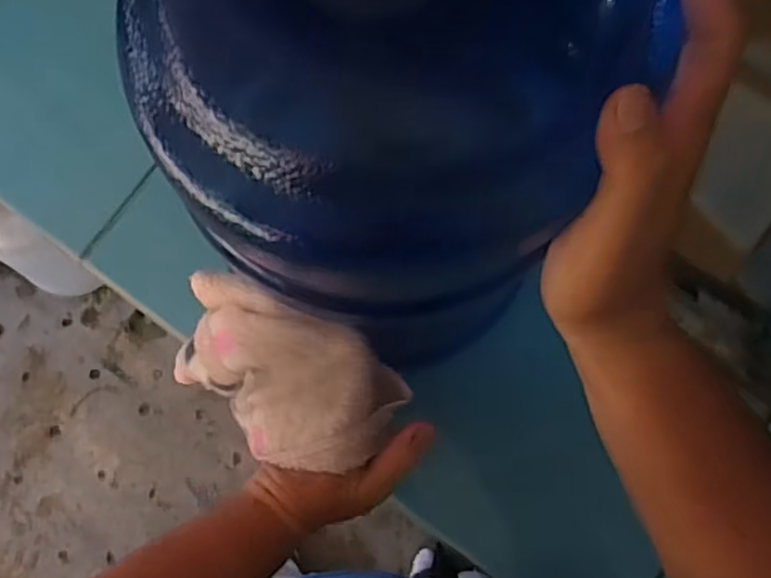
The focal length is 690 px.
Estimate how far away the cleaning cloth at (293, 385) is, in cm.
47.3
